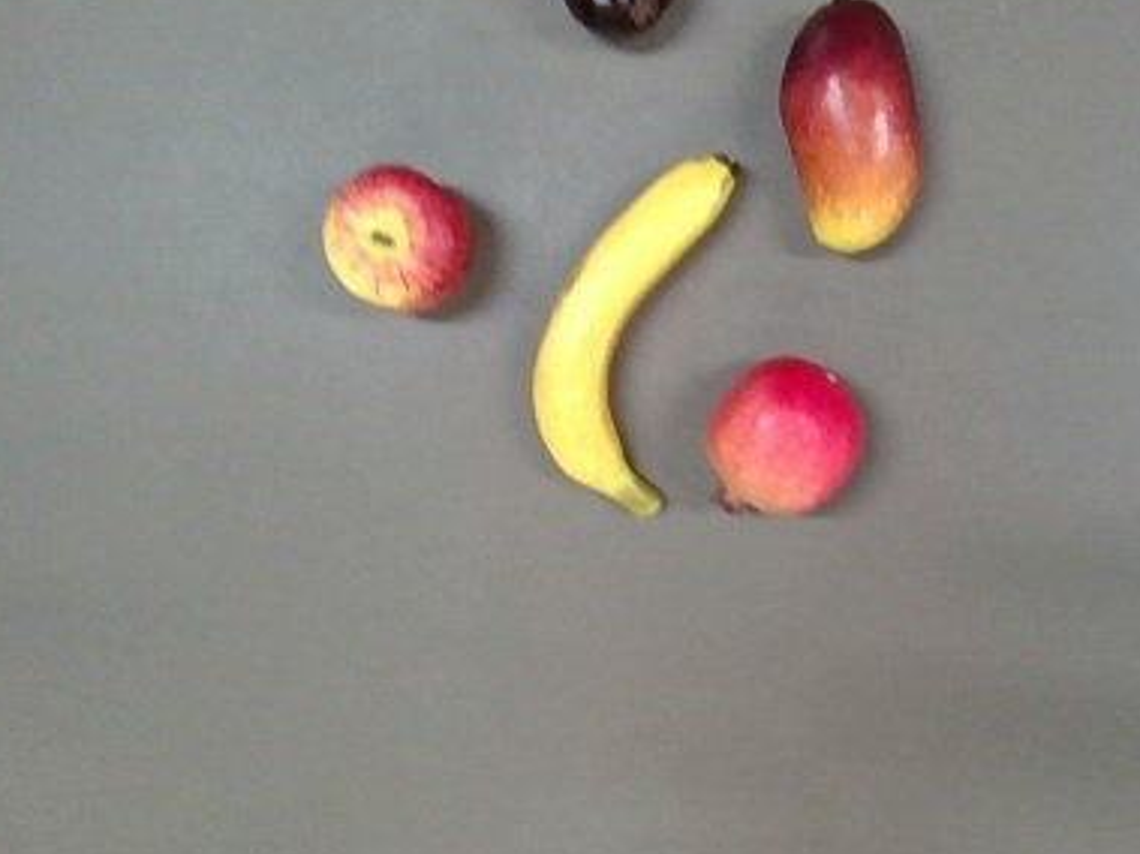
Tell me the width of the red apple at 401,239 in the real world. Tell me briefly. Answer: Best guess: 72 millimetres.
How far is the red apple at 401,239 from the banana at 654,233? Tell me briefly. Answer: Approximately 123 millimetres.
